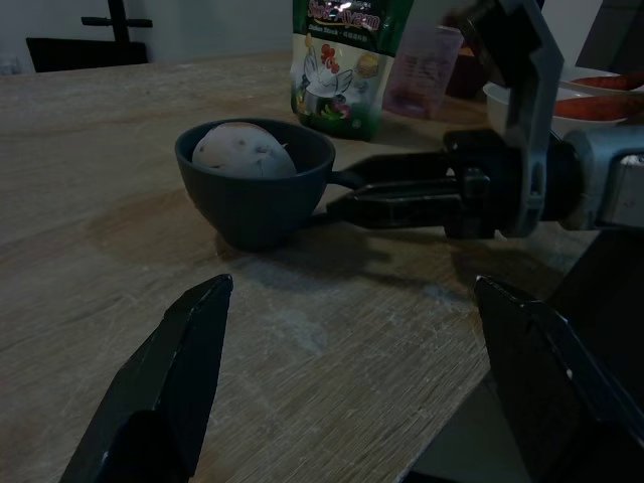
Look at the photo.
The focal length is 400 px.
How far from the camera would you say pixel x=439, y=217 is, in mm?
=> 218 mm
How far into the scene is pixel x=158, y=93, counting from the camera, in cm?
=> 53.9 cm
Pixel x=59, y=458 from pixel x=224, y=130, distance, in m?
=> 0.179 m
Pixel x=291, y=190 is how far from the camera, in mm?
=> 223 mm
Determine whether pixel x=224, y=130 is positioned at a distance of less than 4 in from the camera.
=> no
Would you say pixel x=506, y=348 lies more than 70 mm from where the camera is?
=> yes
